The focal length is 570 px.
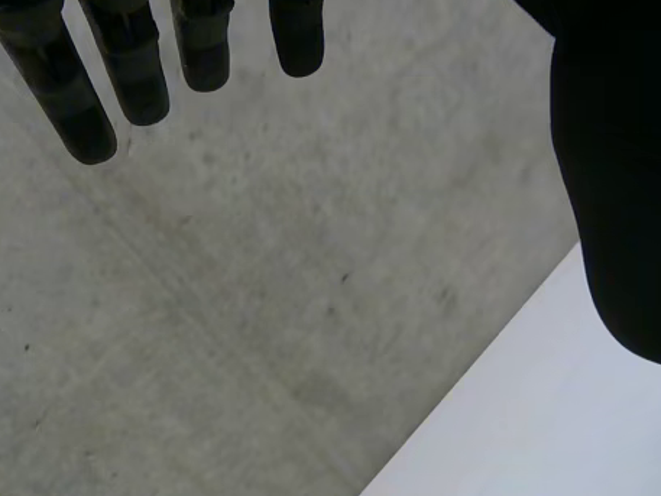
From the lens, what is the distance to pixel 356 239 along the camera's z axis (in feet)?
2.023

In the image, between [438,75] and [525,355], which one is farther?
[438,75]

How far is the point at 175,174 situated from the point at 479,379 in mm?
371

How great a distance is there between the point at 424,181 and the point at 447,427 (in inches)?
10.97

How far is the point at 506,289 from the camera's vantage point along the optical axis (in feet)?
2.181

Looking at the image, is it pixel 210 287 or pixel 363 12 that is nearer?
pixel 210 287

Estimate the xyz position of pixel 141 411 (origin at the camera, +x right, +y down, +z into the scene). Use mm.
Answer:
(-173, 149, 504)

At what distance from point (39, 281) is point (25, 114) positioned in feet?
0.526

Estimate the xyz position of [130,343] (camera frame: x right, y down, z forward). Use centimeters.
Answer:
(-18.5, 8.8, 51.5)

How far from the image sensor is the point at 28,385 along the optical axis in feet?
1.570

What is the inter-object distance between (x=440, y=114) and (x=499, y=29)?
0.163 m

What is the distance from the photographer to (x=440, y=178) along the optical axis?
2.201 feet

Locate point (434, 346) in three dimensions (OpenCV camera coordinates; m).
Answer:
(0.114, 0.108, 0.617)

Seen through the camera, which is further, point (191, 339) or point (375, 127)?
point (375, 127)

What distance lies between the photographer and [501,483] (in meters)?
0.391

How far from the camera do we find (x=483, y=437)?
1.527ft

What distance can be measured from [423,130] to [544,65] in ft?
0.731

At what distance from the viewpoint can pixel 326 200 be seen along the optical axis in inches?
24.24

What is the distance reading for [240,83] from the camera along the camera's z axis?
0.616 metres

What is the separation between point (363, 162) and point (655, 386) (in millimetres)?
377

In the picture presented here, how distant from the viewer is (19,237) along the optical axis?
506mm
